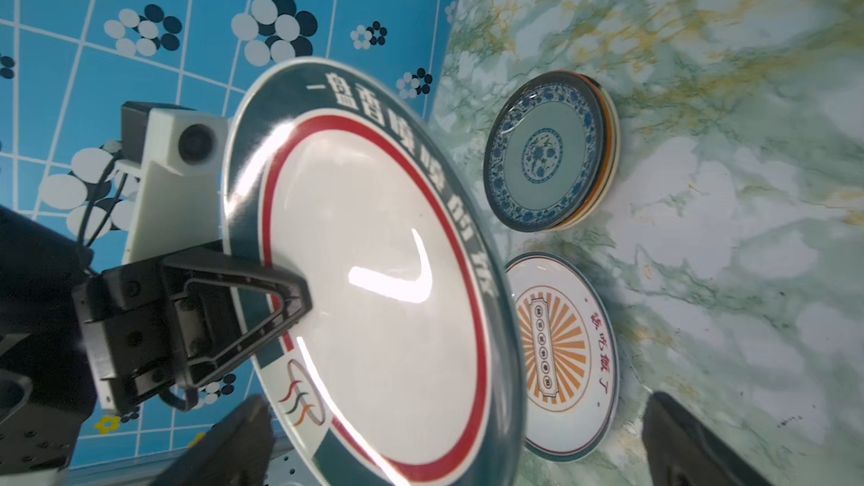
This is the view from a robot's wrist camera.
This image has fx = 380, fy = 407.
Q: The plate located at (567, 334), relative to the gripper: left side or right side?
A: For the plate located at (567, 334), it's right.
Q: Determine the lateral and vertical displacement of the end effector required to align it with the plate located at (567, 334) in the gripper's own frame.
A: You'd move 11.1 cm to the right and 17.8 cm down.
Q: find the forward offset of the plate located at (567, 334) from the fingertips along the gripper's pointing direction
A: 20.5 cm along the approach axis.
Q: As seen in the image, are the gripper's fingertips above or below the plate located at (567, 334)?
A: In the image, the gripper's fingertips are below the plate located at (567, 334).
